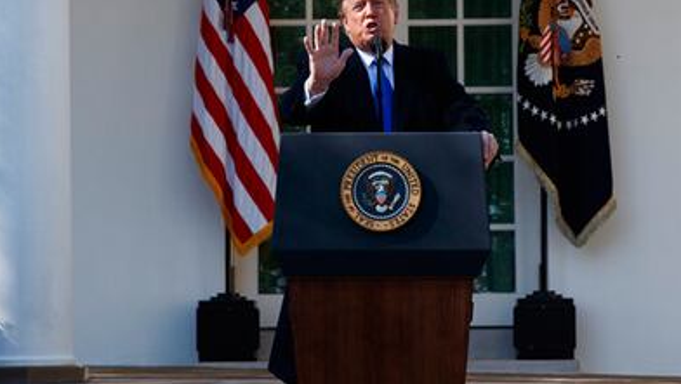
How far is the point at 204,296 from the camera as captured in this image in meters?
13.6

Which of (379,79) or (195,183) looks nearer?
(379,79)

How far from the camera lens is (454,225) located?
21.4ft

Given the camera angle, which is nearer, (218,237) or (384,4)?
(384,4)

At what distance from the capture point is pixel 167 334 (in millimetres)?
13585

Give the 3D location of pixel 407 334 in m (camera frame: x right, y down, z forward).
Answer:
(0.21, 0.45, 6.56)

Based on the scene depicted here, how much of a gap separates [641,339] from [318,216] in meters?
7.36

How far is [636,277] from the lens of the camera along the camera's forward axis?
44.5 feet

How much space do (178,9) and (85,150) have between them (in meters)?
1.12

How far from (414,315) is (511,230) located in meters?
7.22

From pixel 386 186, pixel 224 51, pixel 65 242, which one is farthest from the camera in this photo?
pixel 224 51

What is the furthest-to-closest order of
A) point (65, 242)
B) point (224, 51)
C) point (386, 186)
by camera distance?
point (224, 51) → point (65, 242) → point (386, 186)

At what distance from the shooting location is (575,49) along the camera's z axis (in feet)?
43.9

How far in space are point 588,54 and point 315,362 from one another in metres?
7.16

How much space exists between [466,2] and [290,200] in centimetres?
750

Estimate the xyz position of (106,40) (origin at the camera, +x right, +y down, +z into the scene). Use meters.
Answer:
(-1.56, -1.01, 13.77)

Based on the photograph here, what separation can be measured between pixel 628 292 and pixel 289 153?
734 centimetres

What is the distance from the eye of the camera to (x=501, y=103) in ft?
45.2

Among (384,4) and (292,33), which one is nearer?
(384,4)

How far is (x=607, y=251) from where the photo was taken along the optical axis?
13.6 m

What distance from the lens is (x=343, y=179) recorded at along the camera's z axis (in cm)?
652

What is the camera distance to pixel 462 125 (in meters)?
7.34

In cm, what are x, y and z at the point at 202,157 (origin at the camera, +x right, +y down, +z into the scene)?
(-89, -22, 1328)
